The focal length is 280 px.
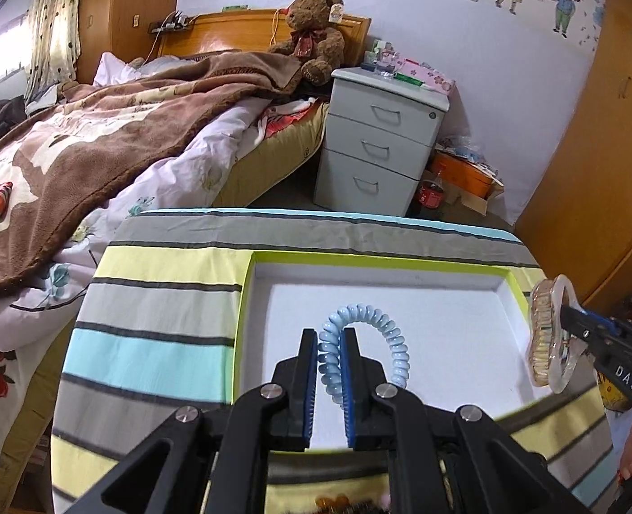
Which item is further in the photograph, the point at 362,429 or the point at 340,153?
the point at 340,153

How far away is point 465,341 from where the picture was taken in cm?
22.3

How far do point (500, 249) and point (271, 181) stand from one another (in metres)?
0.66

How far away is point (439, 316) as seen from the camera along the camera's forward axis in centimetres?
24.0

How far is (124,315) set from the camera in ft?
0.64

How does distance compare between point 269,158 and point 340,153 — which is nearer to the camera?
point 269,158

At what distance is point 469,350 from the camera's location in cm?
21.7

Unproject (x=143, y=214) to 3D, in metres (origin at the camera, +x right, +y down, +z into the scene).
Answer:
(-0.208, -0.052, 0.284)

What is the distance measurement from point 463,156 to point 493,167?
23.7 cm

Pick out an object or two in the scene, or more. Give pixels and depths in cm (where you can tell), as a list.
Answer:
- striped bench (161, 298): 21.3 cm
- green-rimmed tray (245, 316): 19.4 cm
- bed (107, 145): 49.2 cm
- blue coil hair tie (367, 338)

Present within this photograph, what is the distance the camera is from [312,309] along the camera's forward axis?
227mm

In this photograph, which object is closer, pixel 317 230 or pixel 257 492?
pixel 257 492

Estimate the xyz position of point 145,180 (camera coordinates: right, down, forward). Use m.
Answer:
(-0.302, -0.136, 0.408)

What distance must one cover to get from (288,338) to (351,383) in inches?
5.08

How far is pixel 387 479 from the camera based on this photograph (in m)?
0.14

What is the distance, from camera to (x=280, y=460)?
142mm

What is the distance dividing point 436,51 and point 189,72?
1.08 metres

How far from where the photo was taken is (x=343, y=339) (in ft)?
0.37
